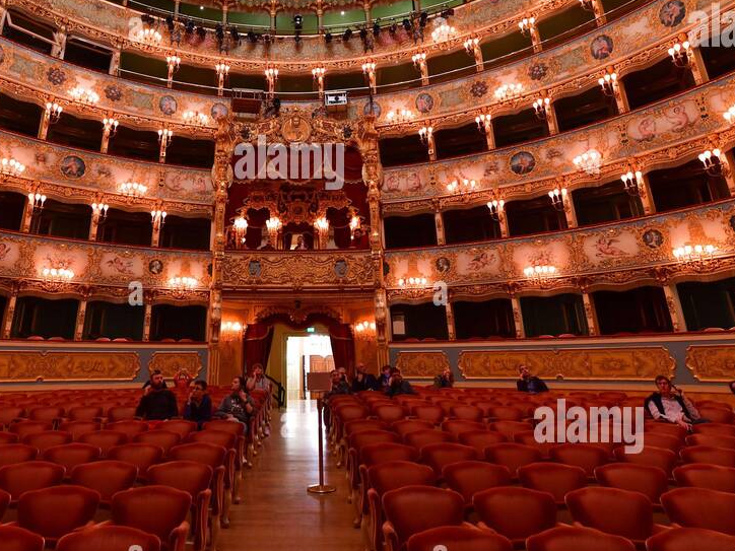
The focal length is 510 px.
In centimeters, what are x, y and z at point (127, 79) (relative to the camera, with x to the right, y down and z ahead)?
(-932, -757, 1787)

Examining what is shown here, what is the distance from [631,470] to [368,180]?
1499cm

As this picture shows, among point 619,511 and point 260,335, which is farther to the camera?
point 260,335

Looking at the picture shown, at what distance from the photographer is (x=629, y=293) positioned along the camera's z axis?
17.5 metres

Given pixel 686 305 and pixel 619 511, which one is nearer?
pixel 619 511

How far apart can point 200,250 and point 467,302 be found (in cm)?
1014

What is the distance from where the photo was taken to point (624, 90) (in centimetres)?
1747

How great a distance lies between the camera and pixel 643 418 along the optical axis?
9012mm

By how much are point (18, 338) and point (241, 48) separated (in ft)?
48.2

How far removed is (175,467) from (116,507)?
880mm

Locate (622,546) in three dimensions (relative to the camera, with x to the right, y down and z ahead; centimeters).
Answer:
(137, 147, 336)

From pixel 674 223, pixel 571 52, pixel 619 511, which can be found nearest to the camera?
pixel 619 511

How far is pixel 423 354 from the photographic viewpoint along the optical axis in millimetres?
17821

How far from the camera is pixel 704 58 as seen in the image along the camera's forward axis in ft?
56.2

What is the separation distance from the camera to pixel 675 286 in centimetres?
1550

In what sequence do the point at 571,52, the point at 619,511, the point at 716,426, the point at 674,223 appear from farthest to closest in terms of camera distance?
1. the point at 571,52
2. the point at 674,223
3. the point at 716,426
4. the point at 619,511

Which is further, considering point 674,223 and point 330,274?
point 330,274

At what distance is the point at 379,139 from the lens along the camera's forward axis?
20415 millimetres

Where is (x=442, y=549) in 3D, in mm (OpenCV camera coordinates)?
(370, 1503, 3209)

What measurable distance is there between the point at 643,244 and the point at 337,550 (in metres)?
13.3

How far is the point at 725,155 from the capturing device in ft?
47.2

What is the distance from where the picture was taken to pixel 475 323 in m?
19.7

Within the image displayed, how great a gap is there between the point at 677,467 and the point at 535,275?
1199 cm
